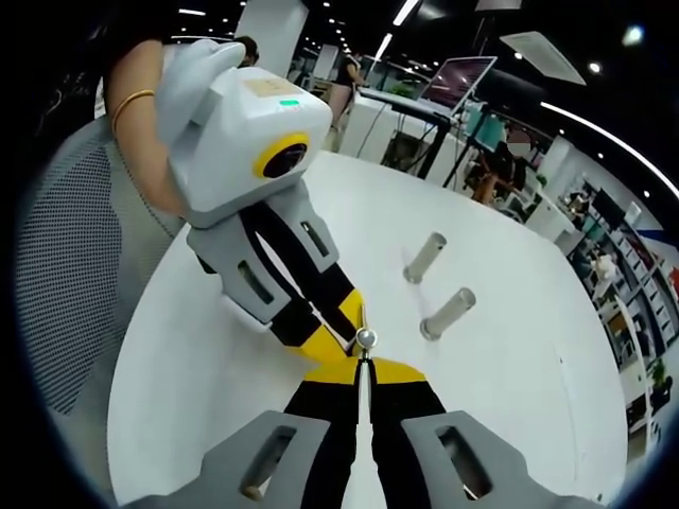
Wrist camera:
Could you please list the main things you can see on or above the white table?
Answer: Two grippers, two metal posts, a thin metal piece
Is the surface at x=407, y=185 at a shallower depth than the point @ x=366, y=338?
Answer: no
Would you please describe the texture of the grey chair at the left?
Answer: A fine mesh, dotted with small holes
Checking: how far is the point @ x=366, y=338 from the surface at x=188, y=192? A rough figure will do.
Answer: 116mm
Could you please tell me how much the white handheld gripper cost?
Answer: Sorry, the photo can't show its price.
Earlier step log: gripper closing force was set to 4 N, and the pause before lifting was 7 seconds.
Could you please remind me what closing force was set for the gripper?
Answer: 4 N
